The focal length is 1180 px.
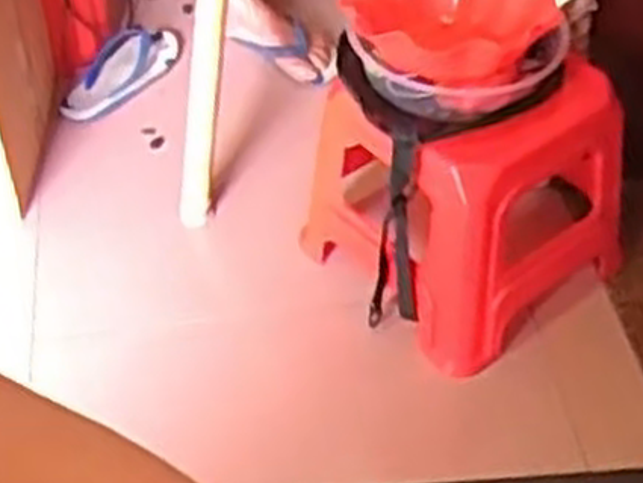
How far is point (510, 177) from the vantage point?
127.2cm

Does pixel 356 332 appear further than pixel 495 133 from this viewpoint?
Yes

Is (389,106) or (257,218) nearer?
(389,106)

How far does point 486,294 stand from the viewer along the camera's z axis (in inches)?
52.80

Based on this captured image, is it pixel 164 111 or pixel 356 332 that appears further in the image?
pixel 164 111

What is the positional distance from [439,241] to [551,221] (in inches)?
12.26

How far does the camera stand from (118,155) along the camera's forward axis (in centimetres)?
172.0

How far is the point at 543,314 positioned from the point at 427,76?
1.236 feet

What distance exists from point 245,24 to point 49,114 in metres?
0.342

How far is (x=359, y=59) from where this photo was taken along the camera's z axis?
1.320 m

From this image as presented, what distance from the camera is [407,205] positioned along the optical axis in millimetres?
1329

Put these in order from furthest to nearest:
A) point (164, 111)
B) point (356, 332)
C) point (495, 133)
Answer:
1. point (164, 111)
2. point (356, 332)
3. point (495, 133)

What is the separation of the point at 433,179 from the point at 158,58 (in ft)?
2.355

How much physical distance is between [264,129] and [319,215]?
22.8cm

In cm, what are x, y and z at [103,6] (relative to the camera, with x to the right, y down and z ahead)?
(-34.3, -36.9, 181.9)

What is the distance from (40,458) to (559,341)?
1.183m

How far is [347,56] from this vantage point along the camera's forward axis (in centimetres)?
134.4

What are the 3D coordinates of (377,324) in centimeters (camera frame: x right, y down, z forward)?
(6.7, 10.0, 143.9)

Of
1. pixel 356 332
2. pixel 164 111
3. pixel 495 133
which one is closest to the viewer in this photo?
pixel 495 133

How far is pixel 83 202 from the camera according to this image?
1651 millimetres

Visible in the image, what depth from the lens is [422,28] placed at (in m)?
1.368

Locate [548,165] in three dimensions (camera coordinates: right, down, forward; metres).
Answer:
(0.246, -0.083, 1.290)

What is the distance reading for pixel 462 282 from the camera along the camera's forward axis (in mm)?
1352
